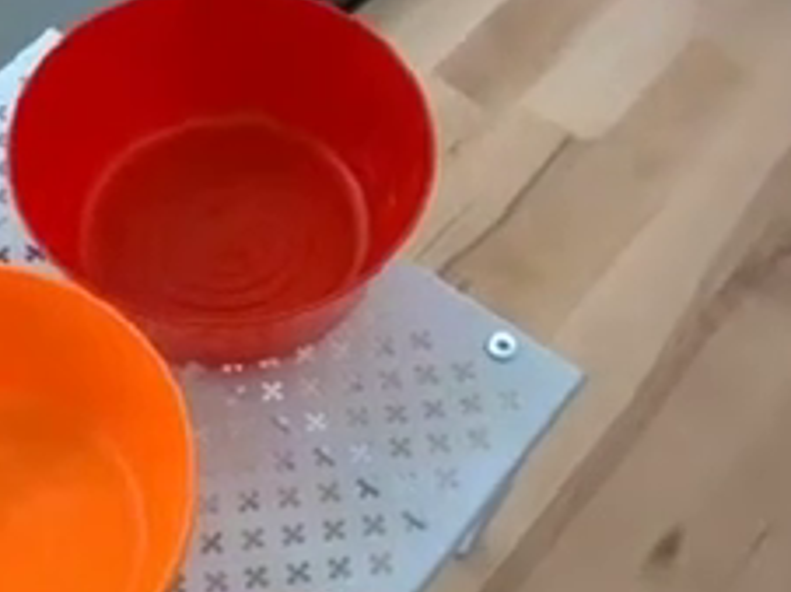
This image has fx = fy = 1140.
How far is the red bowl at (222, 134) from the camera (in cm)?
33.1
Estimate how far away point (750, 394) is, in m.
0.491
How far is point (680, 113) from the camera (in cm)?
55.6
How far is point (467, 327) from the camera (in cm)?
34.4
